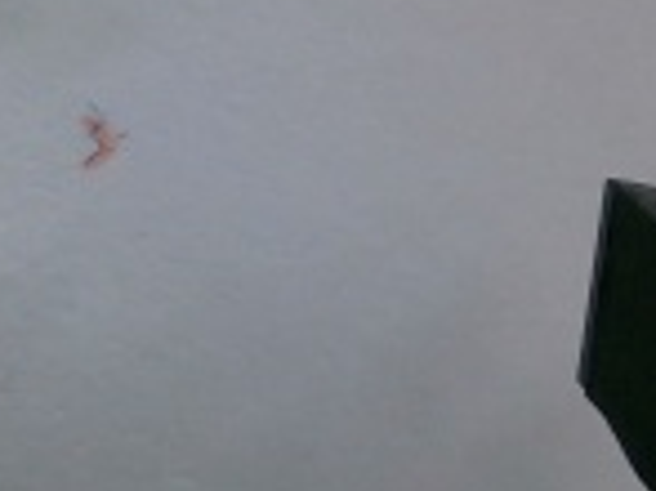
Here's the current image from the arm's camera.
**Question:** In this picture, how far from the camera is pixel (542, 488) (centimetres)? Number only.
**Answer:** 14.4

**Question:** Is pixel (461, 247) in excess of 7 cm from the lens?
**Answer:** Yes

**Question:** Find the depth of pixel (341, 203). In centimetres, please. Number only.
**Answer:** 16.3

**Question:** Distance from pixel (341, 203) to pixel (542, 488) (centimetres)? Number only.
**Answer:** 5.3

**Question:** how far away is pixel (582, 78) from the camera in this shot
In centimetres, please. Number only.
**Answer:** 18.8

